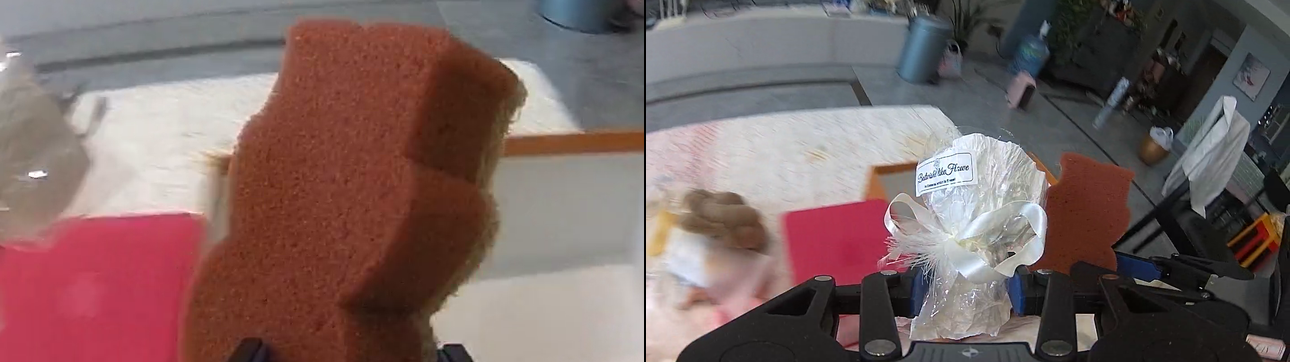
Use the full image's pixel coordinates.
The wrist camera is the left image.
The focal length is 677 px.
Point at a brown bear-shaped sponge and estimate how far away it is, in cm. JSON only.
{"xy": [356, 260], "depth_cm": 12.7}
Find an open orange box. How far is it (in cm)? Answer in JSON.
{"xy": [604, 299], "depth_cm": 44.7}
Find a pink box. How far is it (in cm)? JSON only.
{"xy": [86, 302], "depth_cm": 30.5}
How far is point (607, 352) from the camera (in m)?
0.412
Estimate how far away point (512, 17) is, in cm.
174.2
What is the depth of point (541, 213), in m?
0.438
